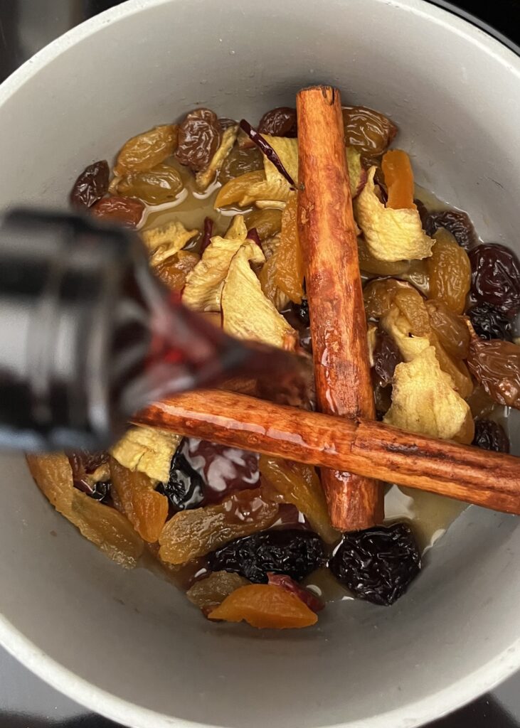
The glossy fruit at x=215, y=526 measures 15 millimetres across.
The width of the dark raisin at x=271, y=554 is 11 millimetres.
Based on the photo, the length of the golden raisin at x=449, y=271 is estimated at 21 millimetres.
